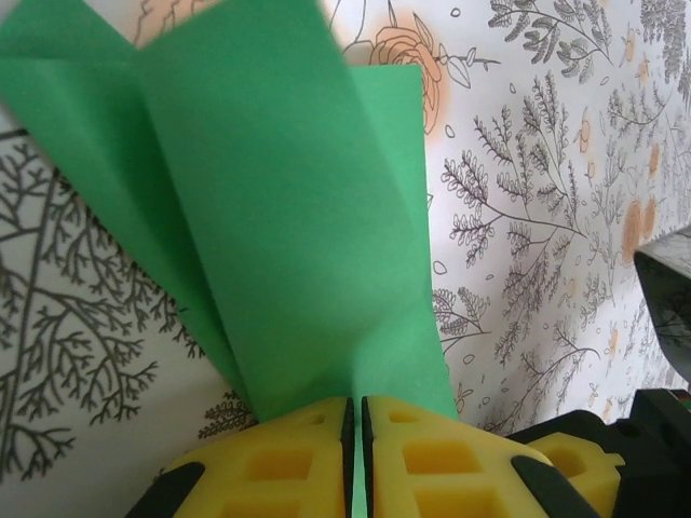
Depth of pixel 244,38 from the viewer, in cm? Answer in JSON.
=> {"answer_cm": 6.2}
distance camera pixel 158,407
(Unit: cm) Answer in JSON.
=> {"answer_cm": 6.8}
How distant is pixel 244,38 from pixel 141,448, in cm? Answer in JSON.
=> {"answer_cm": 6.6}
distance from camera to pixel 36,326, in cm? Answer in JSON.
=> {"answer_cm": 5.5}
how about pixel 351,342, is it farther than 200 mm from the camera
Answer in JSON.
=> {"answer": false}
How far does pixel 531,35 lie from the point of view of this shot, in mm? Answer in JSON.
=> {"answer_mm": 137}
